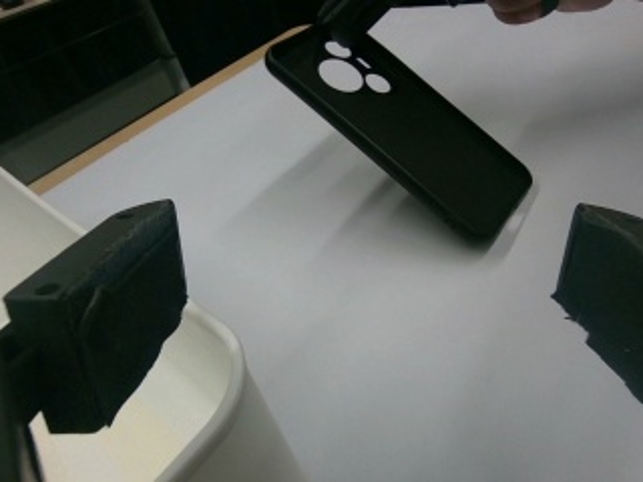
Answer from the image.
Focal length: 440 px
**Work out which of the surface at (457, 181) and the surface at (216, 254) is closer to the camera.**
the surface at (457, 181)

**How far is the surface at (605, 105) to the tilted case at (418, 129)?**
16.9 cm

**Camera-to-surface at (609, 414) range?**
16.1 cm

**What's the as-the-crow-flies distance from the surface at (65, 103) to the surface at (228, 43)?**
96.5 cm

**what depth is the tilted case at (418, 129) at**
26.3 cm

